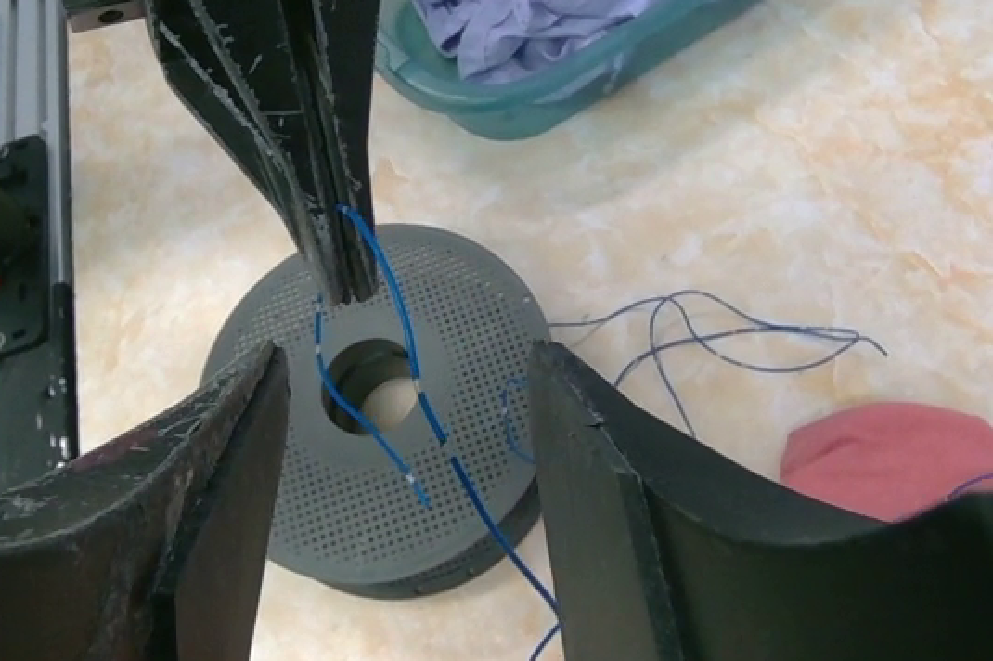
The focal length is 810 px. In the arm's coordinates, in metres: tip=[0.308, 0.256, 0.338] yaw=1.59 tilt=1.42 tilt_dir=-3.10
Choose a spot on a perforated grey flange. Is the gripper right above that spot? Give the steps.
Perforated grey flange: at (359, 537)
Spot straight below the gripper: (531, 600)
Gap right in the image ≈ -0.078 m
Gap up in the image ≈ 0.022 m
Image right, in the arm's axes = (cos(yaw), sin(yaw)) = (cos(1.59), sin(1.59)) = (-0.019, 1.000)
Image up, in the arm's axes = (-sin(yaw), cos(yaw)) = (-1.000, -0.019)
Move = gap right · image right + gap up · image up = -0.078 · (-0.019, 1.000) + 0.022 · (-1.000, -0.019) = (-0.021, -0.078) m
New position = tip + move = (0.308, 0.256) + (-0.021, -0.078) = (0.287, 0.178) m
Length of the move = √((-0.021)² + (-0.078)²) = 0.081 m
Lined up (within 0.02 m)? 0.081 ≥ 0.02, so no
